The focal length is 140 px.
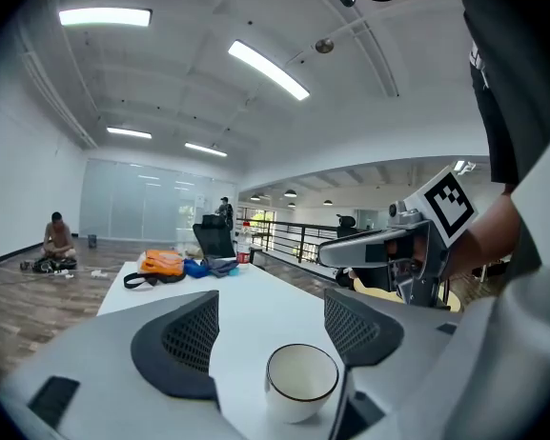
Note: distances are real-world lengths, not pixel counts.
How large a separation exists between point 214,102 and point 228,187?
3.090m

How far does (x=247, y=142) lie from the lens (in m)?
4.603

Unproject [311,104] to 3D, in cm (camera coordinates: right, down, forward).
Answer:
(82.2, -265.3, 272.8)

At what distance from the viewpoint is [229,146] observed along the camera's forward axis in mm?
4811

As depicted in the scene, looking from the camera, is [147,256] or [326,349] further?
[147,256]

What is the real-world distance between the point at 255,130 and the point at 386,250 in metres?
4.891

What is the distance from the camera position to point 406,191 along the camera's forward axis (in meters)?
4.516

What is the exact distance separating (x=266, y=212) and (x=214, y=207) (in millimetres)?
1990

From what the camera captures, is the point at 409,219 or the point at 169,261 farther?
the point at 169,261

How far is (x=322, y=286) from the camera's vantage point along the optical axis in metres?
2.294

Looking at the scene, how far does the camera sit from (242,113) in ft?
10.861

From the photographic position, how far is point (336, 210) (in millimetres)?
6159

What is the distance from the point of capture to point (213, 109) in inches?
121.60

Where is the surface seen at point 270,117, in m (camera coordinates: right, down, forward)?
(-0.130, -2.759, 3.406)

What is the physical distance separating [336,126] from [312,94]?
2.804ft

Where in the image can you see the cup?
(301, 383)

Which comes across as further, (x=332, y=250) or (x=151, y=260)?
(x=151, y=260)

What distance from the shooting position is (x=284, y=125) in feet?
12.062
